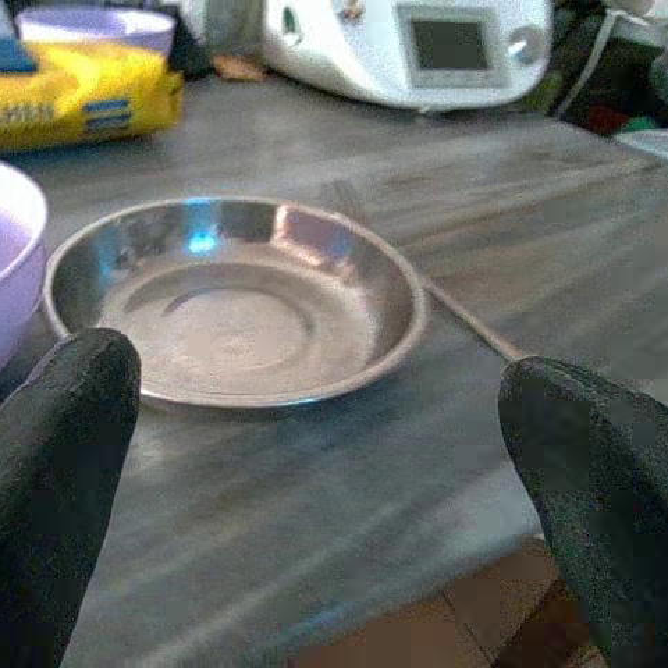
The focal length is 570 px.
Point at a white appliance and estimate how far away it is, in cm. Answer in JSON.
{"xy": [418, 54], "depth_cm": 54.4}
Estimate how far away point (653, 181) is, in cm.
49.0
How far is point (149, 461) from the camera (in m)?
0.196
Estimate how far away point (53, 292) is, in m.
0.219
